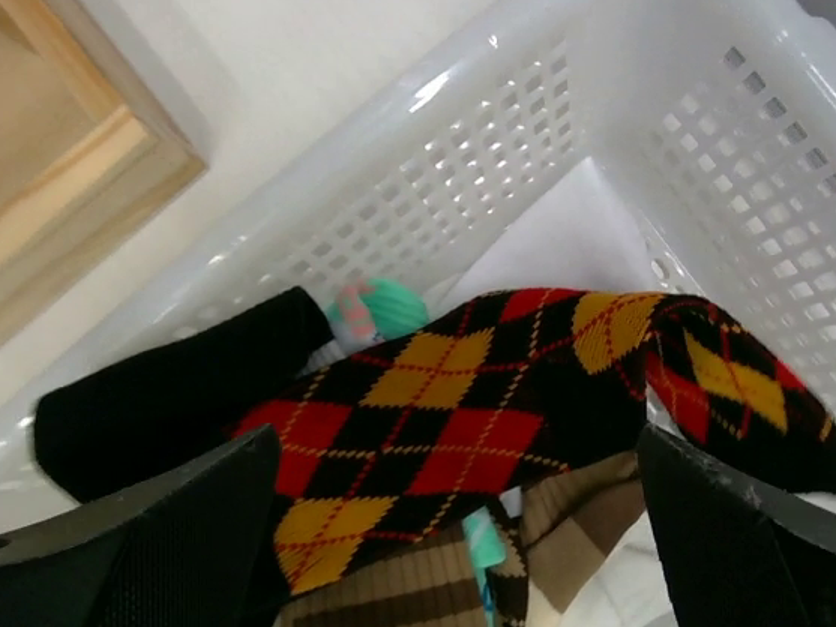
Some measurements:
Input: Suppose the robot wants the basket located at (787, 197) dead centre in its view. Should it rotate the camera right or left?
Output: Right
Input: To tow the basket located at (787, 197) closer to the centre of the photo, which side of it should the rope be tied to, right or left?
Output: Left
